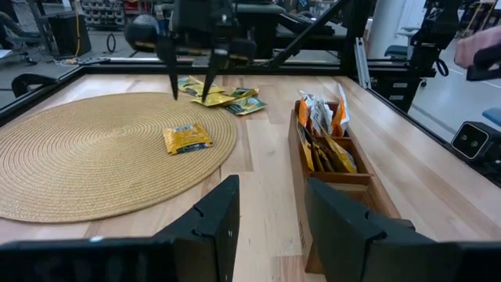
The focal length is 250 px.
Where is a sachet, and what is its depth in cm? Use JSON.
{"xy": [186, 139], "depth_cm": 32.0}
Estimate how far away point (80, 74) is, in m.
0.56
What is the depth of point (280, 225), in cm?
22.7
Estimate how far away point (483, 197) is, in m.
0.26
